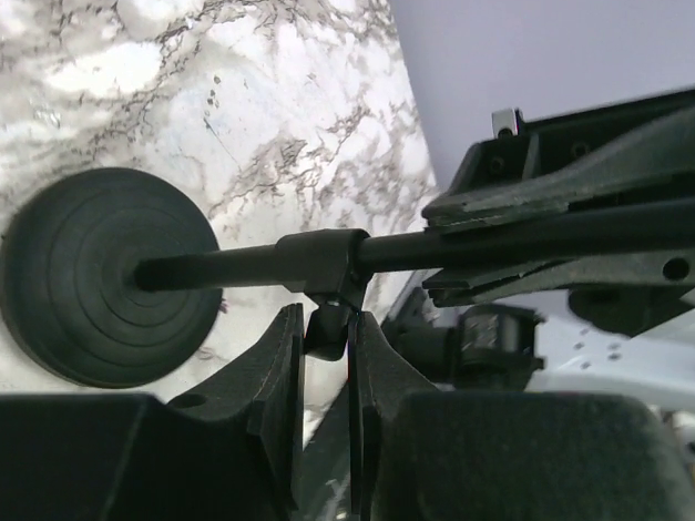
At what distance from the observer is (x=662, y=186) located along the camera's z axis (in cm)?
13.7

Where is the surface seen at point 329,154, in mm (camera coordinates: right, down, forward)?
(-17, -101, 414)

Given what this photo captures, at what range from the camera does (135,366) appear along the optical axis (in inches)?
8.57

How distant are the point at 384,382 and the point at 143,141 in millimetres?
226

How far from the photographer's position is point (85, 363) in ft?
0.650

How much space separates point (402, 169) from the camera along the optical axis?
0.561 meters

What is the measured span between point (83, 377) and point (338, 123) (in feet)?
1.056

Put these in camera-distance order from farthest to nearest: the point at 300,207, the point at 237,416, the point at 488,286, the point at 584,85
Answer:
the point at 584,85
the point at 300,207
the point at 488,286
the point at 237,416

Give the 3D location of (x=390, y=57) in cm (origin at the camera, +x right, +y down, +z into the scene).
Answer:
(5.5, -26.1, 55.6)

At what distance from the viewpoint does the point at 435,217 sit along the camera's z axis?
117mm

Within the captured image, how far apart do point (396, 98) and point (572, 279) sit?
0.487m

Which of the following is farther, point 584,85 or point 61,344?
point 584,85

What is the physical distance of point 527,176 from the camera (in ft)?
0.490

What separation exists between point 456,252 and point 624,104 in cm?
10.3

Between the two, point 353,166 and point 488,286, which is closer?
point 488,286

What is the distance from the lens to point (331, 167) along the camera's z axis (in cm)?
41.6

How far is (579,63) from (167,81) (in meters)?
0.499

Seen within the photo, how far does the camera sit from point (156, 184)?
0.238 metres

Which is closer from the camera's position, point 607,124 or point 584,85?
point 607,124

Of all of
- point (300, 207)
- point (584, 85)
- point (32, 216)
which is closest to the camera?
point (32, 216)

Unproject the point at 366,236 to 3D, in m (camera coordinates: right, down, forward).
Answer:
(0.006, -0.008, 0.149)

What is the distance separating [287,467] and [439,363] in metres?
0.374

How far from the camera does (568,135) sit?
0.526ft
